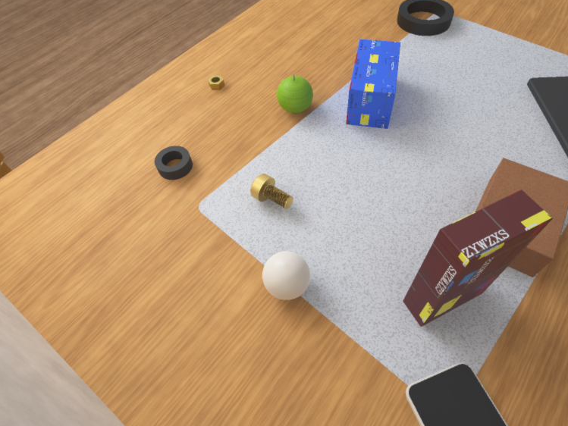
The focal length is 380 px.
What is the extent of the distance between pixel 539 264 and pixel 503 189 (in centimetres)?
10.0

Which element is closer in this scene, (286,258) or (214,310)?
(286,258)

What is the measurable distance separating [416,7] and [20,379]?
89.7cm

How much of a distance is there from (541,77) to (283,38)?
484 millimetres

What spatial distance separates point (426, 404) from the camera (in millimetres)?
382

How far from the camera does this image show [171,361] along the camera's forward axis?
0.43m

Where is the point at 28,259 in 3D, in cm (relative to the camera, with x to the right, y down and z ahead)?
(-34.6, 6.3, 52.0)

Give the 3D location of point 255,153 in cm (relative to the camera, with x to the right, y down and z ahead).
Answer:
(-4.4, -9.5, 60.4)

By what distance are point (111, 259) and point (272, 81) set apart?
0.42m

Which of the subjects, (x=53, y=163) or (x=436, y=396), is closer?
(x=436, y=396)

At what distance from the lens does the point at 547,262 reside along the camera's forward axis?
0.42 meters

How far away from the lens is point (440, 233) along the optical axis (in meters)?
0.32

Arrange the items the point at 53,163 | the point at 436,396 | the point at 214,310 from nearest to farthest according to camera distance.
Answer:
the point at 436,396, the point at 214,310, the point at 53,163

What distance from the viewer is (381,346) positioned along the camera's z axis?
42.4 cm

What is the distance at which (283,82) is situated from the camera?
0.62m

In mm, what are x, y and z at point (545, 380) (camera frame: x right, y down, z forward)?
(275, 175, 394)

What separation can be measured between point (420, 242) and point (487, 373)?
0.17 meters

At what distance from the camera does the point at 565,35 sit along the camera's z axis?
0.73 m

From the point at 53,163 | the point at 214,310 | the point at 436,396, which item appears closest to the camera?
the point at 436,396

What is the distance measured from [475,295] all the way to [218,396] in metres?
0.31

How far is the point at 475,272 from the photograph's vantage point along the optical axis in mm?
340

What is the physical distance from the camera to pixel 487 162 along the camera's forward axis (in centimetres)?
56.3
